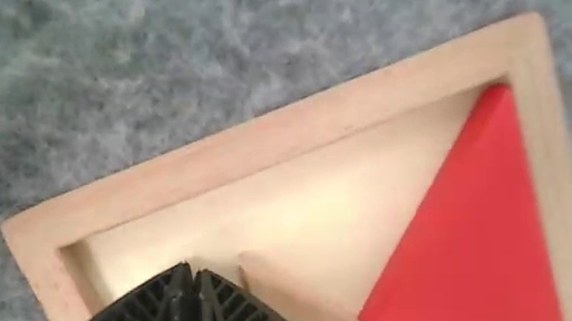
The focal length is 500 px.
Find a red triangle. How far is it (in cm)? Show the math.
Position in the image: (461, 317)
Edges: (368, 300), (549, 260)
Span in pixels = √((549 − 368)² + (300 − 260)²) = 185 px
True span ≈ 4.2 cm
Distance from the camera = focal length × true span ÷ span in pixels = 500 × 4.2 ÷ 185 = 11.4 cm
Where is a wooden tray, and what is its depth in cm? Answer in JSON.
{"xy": [314, 185], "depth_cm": 11.9}
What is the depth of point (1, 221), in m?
0.119
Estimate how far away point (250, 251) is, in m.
0.124
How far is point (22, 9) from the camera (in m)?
0.107
